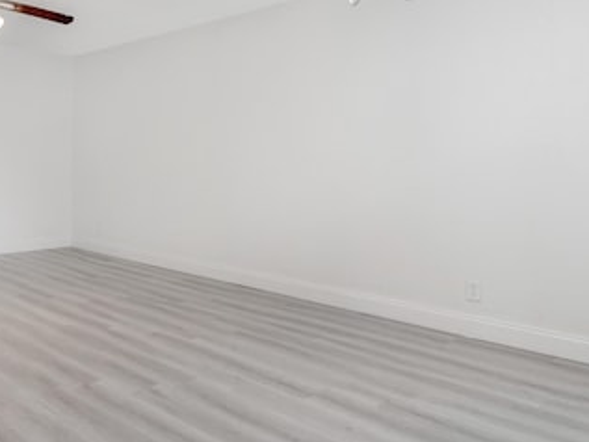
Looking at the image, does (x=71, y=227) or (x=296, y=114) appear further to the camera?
(x=71, y=227)

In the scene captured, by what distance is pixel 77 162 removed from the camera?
7.07m

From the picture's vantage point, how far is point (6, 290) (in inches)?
188

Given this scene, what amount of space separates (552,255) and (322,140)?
1884mm

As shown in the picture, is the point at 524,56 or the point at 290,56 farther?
the point at 290,56

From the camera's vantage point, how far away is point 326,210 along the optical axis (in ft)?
15.8

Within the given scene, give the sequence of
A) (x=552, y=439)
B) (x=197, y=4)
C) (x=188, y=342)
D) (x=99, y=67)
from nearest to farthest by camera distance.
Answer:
(x=552, y=439) < (x=188, y=342) < (x=197, y=4) < (x=99, y=67)

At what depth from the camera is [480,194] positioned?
160 inches

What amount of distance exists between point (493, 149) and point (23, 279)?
4390mm

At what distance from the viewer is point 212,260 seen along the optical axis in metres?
5.68

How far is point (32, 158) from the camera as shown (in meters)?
6.68

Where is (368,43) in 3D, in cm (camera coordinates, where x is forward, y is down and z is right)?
(444, -145, 58)

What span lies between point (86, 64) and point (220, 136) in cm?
272

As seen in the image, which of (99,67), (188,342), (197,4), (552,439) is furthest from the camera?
(99,67)

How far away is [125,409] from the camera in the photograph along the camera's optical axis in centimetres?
272

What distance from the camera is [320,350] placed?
3748 millimetres

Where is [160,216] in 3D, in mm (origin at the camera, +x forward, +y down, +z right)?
(6111, -56, -1550)

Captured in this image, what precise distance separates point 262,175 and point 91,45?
298cm

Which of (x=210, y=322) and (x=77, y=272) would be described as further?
(x=77, y=272)

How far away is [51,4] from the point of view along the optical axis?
182 inches

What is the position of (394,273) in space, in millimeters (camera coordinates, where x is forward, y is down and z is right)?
(4492, 385, 735)

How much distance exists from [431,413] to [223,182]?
319cm

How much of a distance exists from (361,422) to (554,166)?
211 cm
